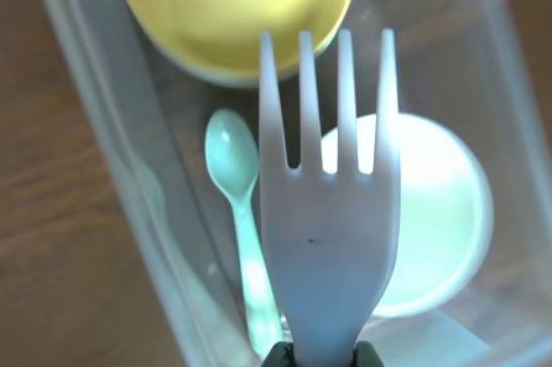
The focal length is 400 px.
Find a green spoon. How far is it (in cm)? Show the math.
Location: (232, 152)
Opposite edges: (224, 109), (260, 355)
Span in pixels = sqrt((260 - 224)^2 + (355 - 109)^2) = 249 px
Physical span ≈ 16.5 cm
Distance = focal length * physical span / span in pixels = 400 * 16.5 / 249 = 26.5 cm
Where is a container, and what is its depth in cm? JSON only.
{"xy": [454, 350], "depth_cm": 29.6}
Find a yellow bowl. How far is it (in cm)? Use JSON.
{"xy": [204, 31], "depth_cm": 22.1}
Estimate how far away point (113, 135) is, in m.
0.257
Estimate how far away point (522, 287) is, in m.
0.301
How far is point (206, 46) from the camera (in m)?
0.217
